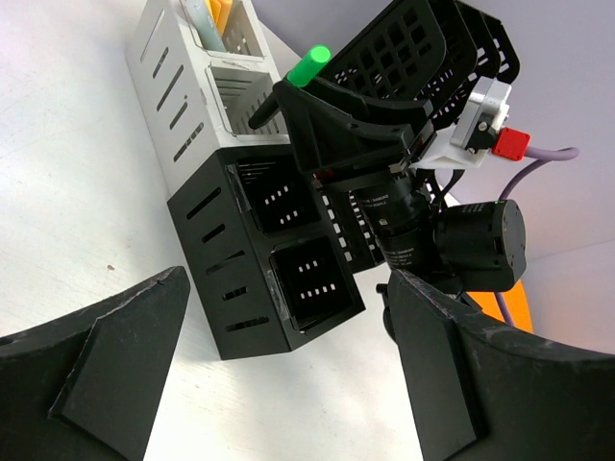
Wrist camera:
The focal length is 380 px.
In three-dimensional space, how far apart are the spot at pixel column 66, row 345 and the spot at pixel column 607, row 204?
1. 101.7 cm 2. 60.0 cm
1
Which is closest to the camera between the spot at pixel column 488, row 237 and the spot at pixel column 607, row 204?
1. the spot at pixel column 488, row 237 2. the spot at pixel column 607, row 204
1
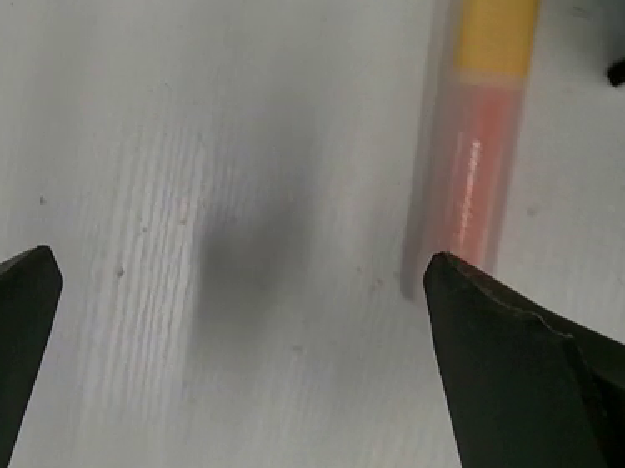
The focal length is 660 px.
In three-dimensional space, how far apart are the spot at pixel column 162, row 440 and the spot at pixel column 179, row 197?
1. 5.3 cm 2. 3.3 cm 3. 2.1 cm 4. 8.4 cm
4
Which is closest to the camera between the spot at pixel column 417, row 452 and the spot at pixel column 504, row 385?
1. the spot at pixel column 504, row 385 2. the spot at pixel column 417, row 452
1
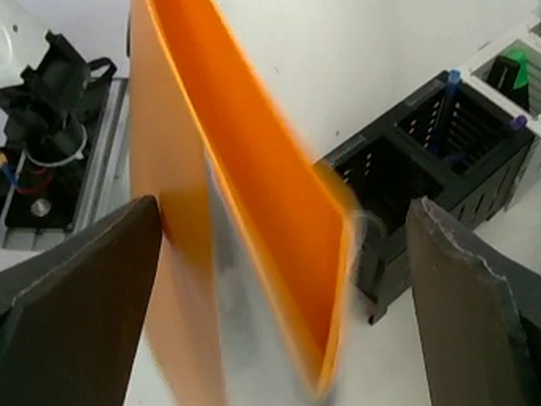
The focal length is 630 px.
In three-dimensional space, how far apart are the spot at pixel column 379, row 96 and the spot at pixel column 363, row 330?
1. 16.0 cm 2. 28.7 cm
2
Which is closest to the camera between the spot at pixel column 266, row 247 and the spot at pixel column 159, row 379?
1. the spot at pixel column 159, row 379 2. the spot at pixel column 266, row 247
2
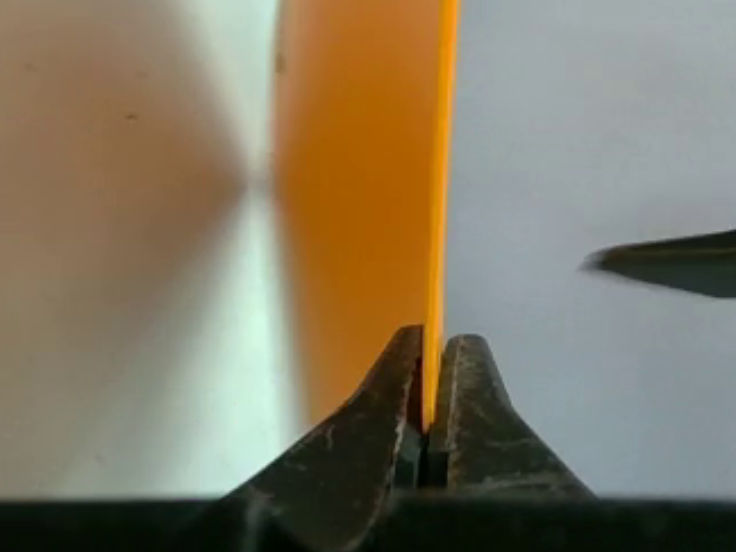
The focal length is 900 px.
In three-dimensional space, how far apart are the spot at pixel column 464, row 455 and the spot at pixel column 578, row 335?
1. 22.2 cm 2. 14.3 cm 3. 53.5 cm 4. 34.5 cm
3
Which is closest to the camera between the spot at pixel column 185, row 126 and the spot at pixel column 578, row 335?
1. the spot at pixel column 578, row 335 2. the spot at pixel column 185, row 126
2
